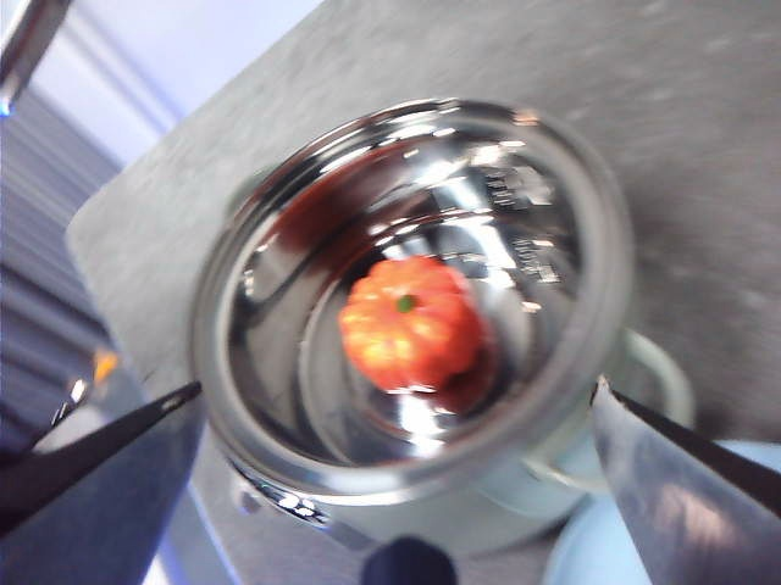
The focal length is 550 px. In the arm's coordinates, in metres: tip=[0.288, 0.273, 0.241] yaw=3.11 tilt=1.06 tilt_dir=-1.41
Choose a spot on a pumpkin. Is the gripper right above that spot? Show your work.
Pumpkin: pixel (409, 321)
Where the gripper would land: (526, 576)
Gap right in the image ≈ -0.033 m
Gap up in the image ≈ 0.107 m
Image right, in the arm's axes = (cos(yaw), sin(yaw)) = (cos(3.11), sin(3.11)) = (-1.000, 0.032)
Image up, in the arm's axes = (-sin(yaw), cos(yaw)) = (-0.032, -1.000)
Move = gap right * image right + gap up * image up = -0.033 * (-1.000, 0.032) + 0.107 * (-0.032, -1.000) = (0.030, -0.108) m
Target = tip + move = (0.288, 0.273) + (0.030, -0.108) = (0.318, 0.165) m
Length of the move = sqrt(0.030^2 + (-0.108)^2) = 0.112 m
Lined up (within 0.02 m)? 0.112 >= 0.02, so no
